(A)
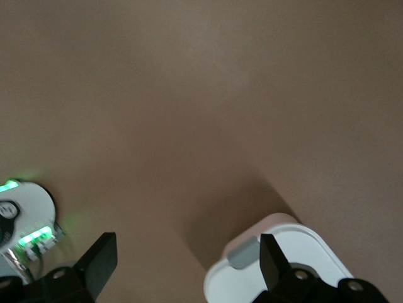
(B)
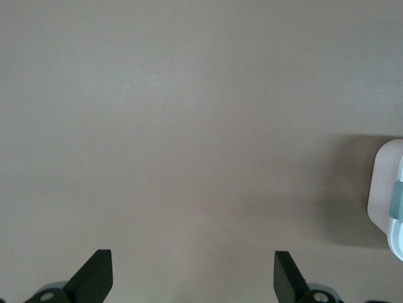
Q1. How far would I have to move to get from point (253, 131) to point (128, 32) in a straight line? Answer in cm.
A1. 34.2

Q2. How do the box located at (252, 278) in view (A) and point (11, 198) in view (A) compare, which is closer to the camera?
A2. box located at (252, 278) in view (A)

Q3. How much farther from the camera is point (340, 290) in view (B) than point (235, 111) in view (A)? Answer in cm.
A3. 8.5

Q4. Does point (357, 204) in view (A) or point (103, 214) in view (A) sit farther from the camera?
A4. point (103, 214) in view (A)

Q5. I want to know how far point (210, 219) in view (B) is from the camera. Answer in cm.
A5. 64.3

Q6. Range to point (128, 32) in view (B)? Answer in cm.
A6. 60.3

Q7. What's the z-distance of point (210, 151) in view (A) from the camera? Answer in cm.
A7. 57.2

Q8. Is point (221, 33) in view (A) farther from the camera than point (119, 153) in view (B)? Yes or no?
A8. no

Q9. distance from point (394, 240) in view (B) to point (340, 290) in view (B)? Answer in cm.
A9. 25.2

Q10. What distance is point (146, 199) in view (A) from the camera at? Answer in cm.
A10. 61.2

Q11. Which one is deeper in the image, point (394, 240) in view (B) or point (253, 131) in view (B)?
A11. point (253, 131) in view (B)

